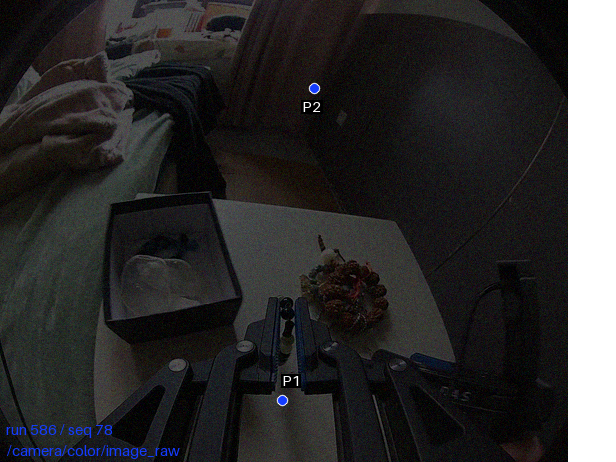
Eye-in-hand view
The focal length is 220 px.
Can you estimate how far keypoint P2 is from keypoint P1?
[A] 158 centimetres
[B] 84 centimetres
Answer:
A
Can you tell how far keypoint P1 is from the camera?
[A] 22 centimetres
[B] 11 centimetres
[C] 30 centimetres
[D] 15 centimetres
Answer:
D
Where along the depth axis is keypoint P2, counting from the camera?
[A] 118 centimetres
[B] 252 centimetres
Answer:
A
